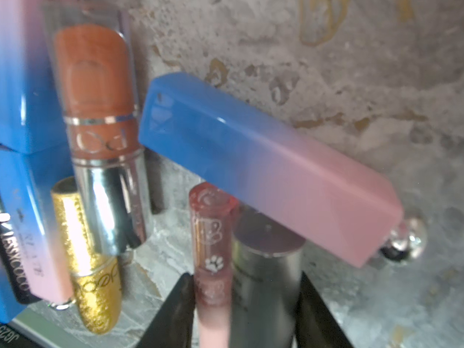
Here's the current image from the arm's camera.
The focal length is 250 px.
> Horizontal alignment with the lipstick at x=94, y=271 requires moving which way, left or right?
Left.
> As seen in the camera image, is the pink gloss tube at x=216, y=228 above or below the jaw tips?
Above.
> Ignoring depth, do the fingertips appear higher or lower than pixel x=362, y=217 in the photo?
Lower.
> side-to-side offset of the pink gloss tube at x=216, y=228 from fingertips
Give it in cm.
Left: 1.0 cm.
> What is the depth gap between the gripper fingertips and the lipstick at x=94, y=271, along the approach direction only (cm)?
0.6 cm.
